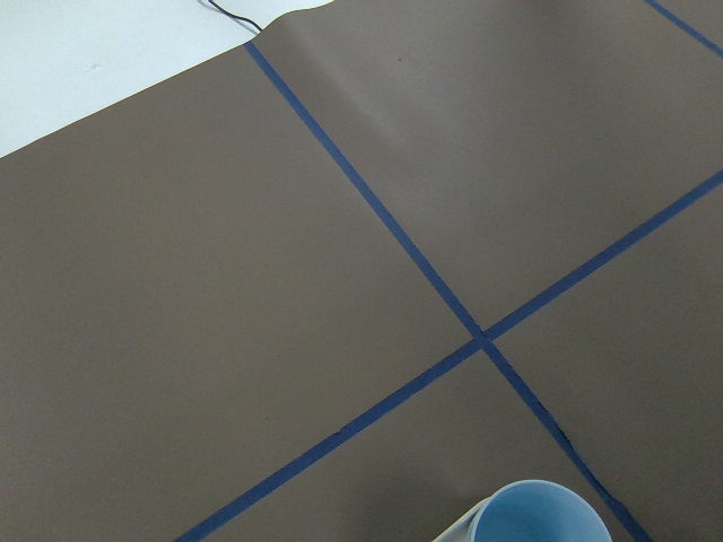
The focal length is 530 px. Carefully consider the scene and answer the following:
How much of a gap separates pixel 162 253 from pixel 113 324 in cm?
7.1

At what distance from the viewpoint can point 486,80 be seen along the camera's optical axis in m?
0.531

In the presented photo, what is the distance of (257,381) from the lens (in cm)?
40.7

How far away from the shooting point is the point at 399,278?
0.441 metres

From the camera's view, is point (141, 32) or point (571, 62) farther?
point (141, 32)

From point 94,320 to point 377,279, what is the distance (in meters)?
0.236

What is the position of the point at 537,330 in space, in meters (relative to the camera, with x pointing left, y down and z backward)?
(-0.139, 0.045, -0.418)

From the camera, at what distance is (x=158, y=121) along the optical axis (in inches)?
20.44

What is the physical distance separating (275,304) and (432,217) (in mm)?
157

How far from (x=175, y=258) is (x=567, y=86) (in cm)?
41.2

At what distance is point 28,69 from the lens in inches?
27.45

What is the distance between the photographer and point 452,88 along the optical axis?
0.528 meters

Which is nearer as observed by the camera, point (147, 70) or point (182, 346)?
point (182, 346)

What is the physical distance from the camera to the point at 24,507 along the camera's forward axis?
1.222ft

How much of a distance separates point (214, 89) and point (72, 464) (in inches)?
14.40

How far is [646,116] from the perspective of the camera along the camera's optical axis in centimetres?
50.6

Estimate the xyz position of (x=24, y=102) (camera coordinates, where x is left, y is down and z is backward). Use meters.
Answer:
(0.434, -0.221, -0.672)

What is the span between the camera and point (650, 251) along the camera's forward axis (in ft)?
1.458

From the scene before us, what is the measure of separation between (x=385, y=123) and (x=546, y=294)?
0.728ft

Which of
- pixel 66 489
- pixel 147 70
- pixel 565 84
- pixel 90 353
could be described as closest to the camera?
pixel 66 489

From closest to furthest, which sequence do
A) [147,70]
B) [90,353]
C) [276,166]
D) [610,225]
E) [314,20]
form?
[90,353] < [610,225] < [276,166] < [314,20] < [147,70]

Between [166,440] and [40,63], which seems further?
[40,63]

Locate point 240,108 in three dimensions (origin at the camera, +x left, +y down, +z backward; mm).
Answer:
(121, -165, -523)
